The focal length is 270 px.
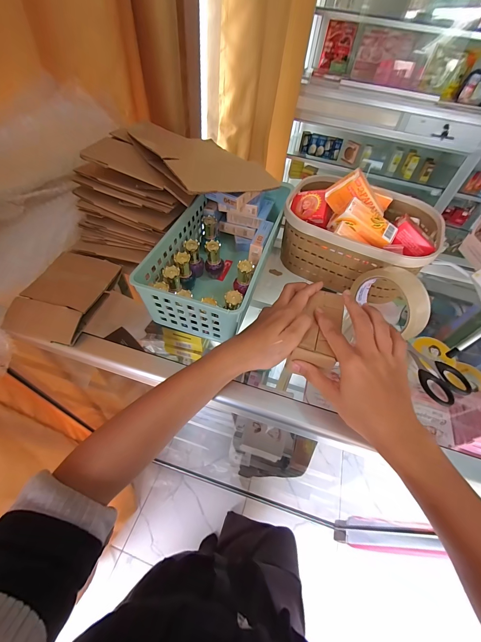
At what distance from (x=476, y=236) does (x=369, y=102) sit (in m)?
1.435

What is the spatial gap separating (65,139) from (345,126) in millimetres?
1469

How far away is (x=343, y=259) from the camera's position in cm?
37.6

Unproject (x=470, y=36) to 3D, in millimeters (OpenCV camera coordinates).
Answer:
(1005, -1245, 1177)

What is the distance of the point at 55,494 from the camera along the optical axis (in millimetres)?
230

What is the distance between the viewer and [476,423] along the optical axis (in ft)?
1.460

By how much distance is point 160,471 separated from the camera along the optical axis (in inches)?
46.43

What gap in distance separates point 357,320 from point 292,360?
84 millimetres

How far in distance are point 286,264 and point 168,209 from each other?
19.9 cm

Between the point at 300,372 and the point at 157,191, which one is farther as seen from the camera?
the point at 157,191

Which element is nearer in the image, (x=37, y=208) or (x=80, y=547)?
(x=80, y=547)

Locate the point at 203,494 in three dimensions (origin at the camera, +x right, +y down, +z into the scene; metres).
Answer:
(-0.152, 0.722, 1.120)

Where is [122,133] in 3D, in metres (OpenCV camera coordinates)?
(-0.185, -0.294, 0.422)

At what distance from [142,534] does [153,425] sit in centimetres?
109.3

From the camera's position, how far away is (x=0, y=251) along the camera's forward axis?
36.8 centimetres

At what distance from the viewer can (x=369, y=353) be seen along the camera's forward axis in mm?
276

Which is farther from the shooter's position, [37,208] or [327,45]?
[327,45]

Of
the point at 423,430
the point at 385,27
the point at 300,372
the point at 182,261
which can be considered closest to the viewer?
the point at 423,430

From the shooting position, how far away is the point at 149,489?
114.7 centimetres

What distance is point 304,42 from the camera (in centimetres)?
106.9

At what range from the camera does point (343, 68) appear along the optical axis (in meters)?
1.388

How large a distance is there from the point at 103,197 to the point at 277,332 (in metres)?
0.324

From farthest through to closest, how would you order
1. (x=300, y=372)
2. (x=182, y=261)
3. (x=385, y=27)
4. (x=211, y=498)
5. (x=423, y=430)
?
1. (x=385, y=27)
2. (x=211, y=498)
3. (x=182, y=261)
4. (x=300, y=372)
5. (x=423, y=430)
